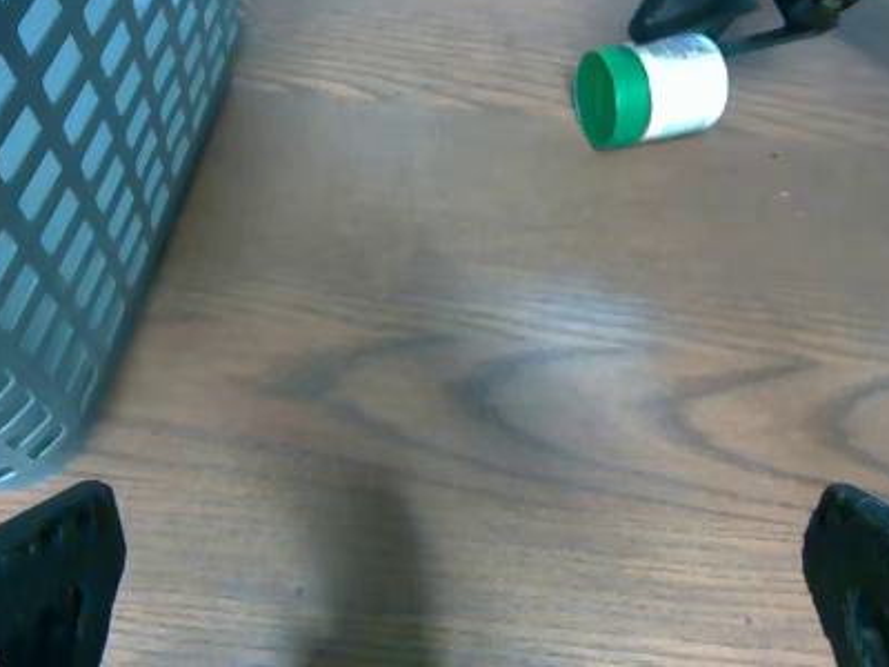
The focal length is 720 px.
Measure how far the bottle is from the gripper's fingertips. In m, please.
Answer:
0.407 m
